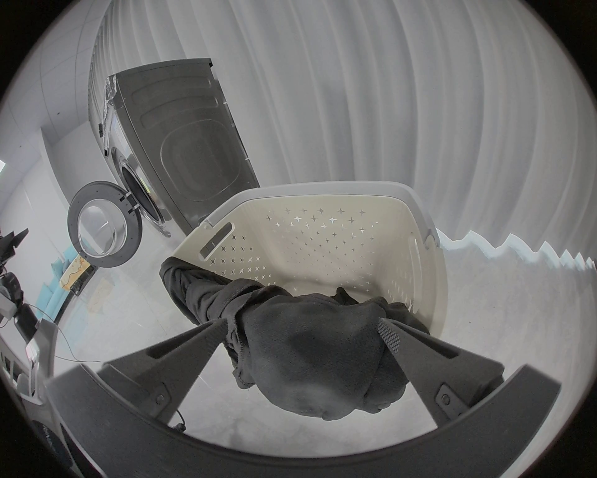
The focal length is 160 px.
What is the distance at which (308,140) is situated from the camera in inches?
21.01

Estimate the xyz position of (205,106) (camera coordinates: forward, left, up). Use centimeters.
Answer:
(42.8, 33.9, 47.6)

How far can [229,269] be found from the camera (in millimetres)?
368

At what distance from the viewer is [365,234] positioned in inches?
12.21

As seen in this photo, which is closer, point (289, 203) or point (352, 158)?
point (289, 203)

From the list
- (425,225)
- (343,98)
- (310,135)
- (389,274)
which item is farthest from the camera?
(310,135)

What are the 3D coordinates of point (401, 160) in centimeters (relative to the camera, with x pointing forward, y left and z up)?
(41.9, -31.4, 24.1)

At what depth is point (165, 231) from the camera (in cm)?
61.9

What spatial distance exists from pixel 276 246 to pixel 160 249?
1302mm

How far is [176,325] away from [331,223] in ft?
2.50

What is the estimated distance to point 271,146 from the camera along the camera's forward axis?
2.080 feet

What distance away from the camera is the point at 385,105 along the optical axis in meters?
0.34

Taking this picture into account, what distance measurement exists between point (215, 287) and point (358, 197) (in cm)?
26.3

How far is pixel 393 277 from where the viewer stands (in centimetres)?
28.6

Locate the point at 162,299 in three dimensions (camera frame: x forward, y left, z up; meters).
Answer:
(0.687, 0.743, -0.328)

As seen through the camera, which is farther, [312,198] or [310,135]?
[310,135]

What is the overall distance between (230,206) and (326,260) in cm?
27.6

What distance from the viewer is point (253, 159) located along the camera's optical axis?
65.8 centimetres

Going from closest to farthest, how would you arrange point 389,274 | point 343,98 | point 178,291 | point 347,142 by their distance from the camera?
point 178,291 → point 389,274 → point 343,98 → point 347,142

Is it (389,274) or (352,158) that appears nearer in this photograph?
(389,274)

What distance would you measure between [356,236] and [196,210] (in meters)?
0.50

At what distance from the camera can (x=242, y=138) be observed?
0.59 meters

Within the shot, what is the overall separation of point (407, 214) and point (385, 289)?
20.5cm
